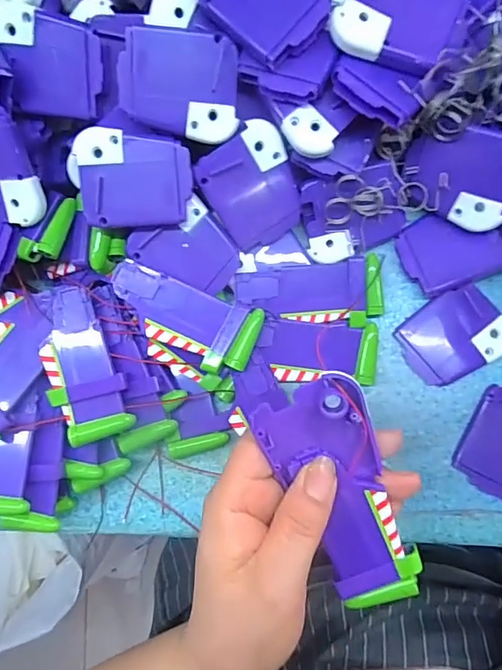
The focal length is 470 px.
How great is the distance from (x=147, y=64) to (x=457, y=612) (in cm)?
38.0

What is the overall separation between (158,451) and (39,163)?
193 millimetres

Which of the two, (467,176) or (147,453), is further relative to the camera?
(147,453)

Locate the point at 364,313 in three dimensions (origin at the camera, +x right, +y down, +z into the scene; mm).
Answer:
(70, -13, 287)

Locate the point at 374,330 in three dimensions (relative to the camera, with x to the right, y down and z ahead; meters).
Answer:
(0.075, -0.003, 0.285)

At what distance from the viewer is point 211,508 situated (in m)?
0.21

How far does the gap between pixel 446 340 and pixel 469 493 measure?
0.09 meters

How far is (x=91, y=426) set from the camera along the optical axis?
0.28m

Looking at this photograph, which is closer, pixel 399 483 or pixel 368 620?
pixel 399 483

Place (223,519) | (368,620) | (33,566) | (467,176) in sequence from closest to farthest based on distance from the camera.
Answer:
1. (223,519)
2. (467,176)
3. (368,620)
4. (33,566)

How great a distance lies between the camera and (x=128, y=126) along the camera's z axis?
0.25m

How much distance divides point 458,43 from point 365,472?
0.21 metres

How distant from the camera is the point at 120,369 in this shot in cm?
28.4

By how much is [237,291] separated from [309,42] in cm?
13.7

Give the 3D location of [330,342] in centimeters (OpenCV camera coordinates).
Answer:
(4.9, 0.5, 28.8)

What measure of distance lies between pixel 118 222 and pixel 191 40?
101 millimetres

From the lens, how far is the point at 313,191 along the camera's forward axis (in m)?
0.28

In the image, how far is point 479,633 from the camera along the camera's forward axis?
287mm

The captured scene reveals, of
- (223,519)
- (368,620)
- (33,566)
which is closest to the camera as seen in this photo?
(223,519)

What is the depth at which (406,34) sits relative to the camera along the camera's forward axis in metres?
0.23

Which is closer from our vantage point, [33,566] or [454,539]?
[454,539]

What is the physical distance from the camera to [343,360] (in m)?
0.29

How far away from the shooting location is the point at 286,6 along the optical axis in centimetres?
22.8
